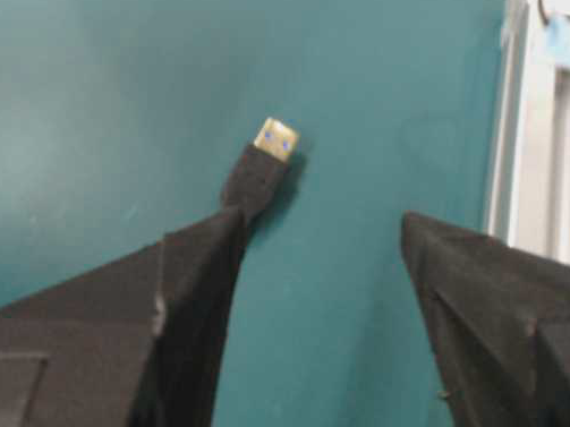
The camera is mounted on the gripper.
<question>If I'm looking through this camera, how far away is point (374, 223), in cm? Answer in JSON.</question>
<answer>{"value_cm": 24.0}</answer>
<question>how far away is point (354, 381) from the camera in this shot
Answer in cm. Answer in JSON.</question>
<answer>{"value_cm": 21.4}</answer>
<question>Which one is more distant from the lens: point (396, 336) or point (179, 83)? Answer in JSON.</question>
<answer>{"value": "point (179, 83)"}</answer>
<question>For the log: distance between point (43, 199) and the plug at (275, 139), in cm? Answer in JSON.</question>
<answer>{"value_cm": 7.6}</answer>
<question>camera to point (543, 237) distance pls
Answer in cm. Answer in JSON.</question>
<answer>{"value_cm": 21.6}</answer>
